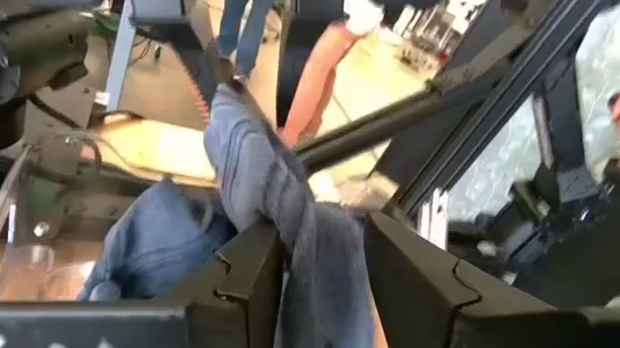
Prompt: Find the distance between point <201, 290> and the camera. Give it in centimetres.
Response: 6.1 centimetres

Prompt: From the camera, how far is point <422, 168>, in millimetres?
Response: 357 millimetres

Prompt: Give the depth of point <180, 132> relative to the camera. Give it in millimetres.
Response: 422 millimetres

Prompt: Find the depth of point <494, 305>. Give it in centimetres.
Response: 5.9 centimetres

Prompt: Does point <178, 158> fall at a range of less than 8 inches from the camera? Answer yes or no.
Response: No

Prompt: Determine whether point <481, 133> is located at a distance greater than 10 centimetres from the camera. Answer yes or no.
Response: Yes

